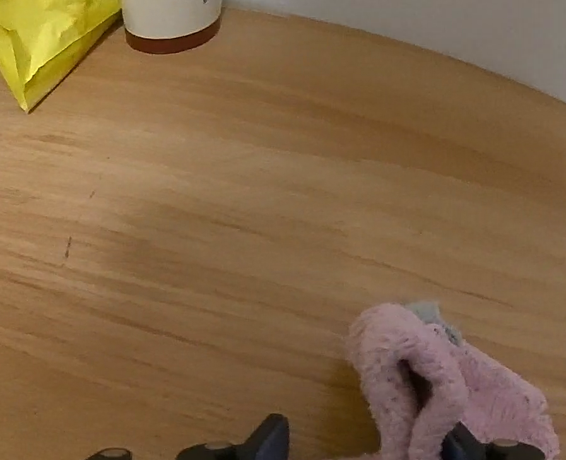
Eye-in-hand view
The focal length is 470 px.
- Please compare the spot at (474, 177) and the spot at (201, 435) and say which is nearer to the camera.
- The spot at (201, 435)
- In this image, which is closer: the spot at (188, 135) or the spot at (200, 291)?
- The spot at (200, 291)
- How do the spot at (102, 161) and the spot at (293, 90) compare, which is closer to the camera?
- The spot at (102, 161)
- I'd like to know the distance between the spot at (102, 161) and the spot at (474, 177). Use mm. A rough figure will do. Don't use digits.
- One hundred ninety-one millimetres
